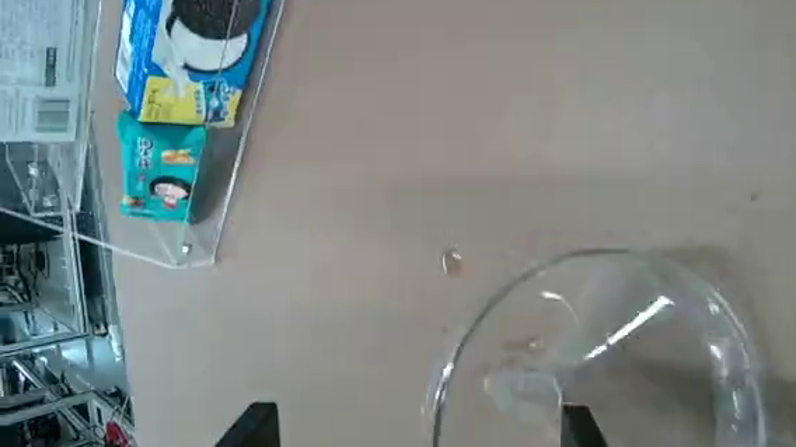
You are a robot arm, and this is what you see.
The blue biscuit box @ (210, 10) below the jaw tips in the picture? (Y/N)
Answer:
N
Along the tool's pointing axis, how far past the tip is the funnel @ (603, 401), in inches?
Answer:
2.5 inches
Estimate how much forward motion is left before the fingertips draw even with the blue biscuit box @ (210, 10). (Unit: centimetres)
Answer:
18.3 centimetres
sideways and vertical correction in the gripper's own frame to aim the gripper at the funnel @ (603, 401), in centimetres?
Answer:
Right: 6.9 centimetres and down: 2.3 centimetres
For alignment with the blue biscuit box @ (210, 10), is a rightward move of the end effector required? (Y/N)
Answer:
N
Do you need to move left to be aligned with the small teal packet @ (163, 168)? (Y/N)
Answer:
Y
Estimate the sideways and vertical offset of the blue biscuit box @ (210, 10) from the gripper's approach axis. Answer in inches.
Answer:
Left: 5.4 inches and up: 6.5 inches
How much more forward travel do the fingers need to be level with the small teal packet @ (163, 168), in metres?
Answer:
0.227 metres
